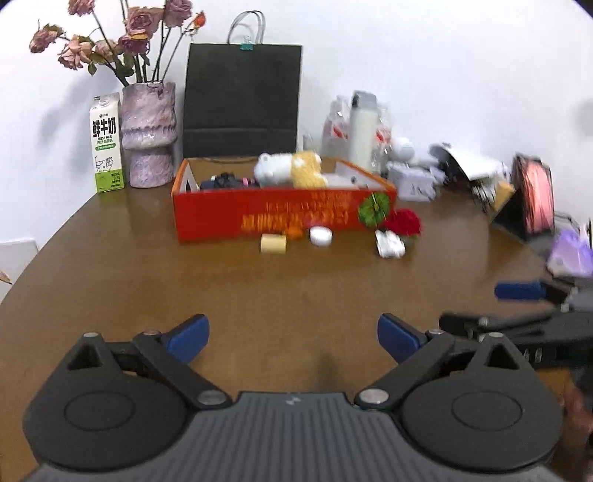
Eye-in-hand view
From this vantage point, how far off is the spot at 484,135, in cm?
77.8 centimeters
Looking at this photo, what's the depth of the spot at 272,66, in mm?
486 millimeters
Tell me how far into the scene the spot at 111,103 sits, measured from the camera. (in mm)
440 millimeters
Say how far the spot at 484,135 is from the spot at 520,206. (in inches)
20.4 inches
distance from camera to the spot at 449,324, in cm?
17.3 centimeters
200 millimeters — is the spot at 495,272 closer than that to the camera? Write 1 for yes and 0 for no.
0
